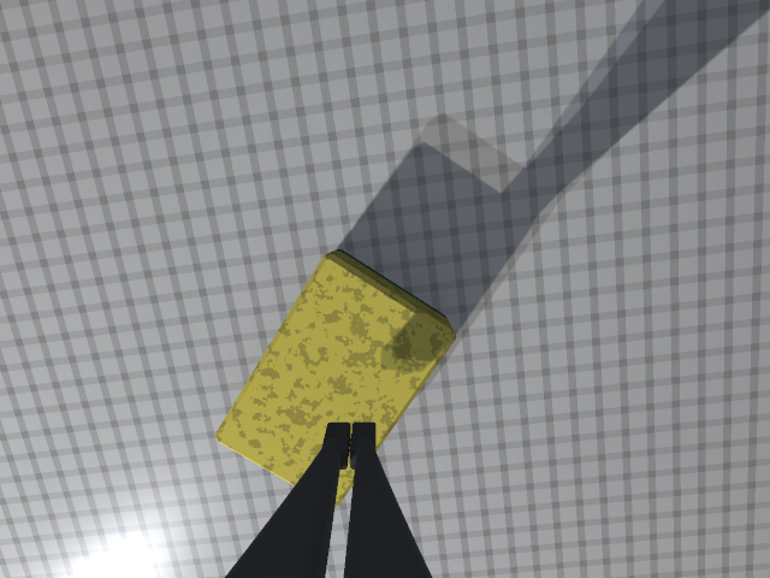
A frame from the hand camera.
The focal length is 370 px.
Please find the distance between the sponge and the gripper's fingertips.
approx. 2.4 centimeters
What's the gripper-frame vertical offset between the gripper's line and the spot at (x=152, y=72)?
up 13.4 centimeters
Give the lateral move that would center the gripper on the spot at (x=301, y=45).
left 2.1 centimeters
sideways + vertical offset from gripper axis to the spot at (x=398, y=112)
right 1.8 centimeters / up 11.8 centimeters
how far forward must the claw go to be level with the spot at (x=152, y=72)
approx. 4.9 centimeters
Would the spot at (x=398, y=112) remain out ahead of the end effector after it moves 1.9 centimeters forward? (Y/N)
Y
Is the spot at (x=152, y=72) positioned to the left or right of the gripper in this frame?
left
